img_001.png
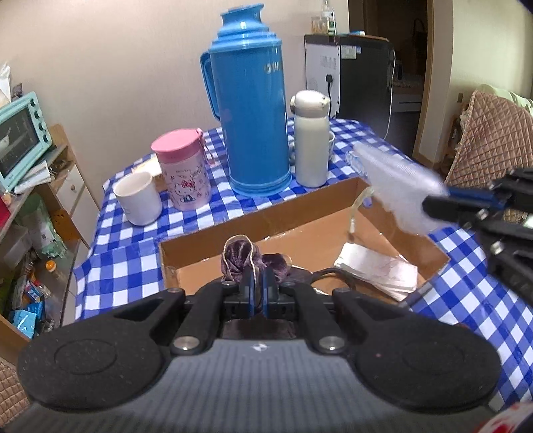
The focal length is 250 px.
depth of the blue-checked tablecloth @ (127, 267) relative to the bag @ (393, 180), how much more The front-to-back separation from the bag @ (393, 180) back to the blue-checked tablecloth @ (127, 267) is 22.1 cm.
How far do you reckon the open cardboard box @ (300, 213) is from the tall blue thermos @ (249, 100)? The actual distance between the open cardboard box @ (300, 213) and the tall blue thermos @ (249, 100) is close to 20.1 cm.
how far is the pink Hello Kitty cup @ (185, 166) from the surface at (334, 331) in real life distance from the surface at (334, 331) to the pink Hello Kitty cup @ (185, 166) is roughly 40.2 cm
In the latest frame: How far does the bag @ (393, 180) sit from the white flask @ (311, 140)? The 3D distance between the white flask @ (311, 140) and the bag @ (393, 180) comes to 30.3 cm.
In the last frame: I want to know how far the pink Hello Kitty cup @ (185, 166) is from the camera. Seen from the camera, the pink Hello Kitty cup @ (185, 166) lies at a depth of 41.9 cm.
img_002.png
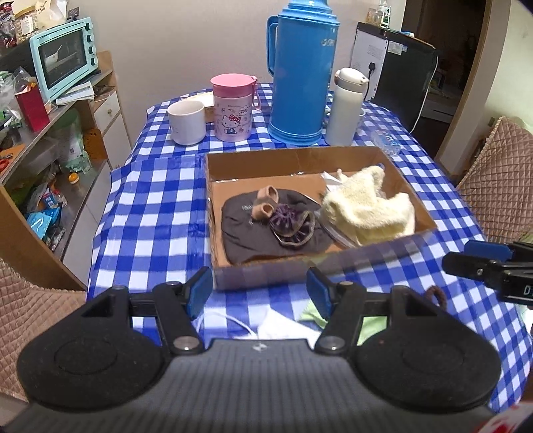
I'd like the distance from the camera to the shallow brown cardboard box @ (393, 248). The estimated depth of the shallow brown cardboard box @ (393, 248) from the camera is 31.8 cm.
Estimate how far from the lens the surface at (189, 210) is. The range from the camera to the surface at (189, 210) is 39.7 cm.
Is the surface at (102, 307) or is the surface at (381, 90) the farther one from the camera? Comparing how far the surface at (102, 307) and the surface at (381, 90) are from the camera, the farther is the surface at (381, 90).
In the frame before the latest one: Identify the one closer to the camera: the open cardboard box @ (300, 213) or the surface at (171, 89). Between the open cardboard box @ (300, 213) and the surface at (171, 89), the one more in the foreground is the open cardboard box @ (300, 213).
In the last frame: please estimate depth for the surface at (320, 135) From the lens, the surface at (320, 135) is about 56.9 cm away.
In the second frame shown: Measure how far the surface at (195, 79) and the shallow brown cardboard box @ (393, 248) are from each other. Going straight from the surface at (195, 79) to the shallow brown cardboard box @ (393, 248) covers 116.7 cm.
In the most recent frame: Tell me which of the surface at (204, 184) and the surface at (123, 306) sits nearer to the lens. Looking at the surface at (204, 184) and the surface at (123, 306), what sits nearer the lens is the surface at (123, 306).
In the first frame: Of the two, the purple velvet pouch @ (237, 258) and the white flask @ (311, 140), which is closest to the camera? When the purple velvet pouch @ (237, 258) and the white flask @ (311, 140) are compared by distance to the camera, the closer is the purple velvet pouch.
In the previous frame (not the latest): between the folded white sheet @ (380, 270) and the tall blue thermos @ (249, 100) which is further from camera Comparing the tall blue thermos @ (249, 100) and the folded white sheet @ (380, 270), the more distant object is the tall blue thermos.
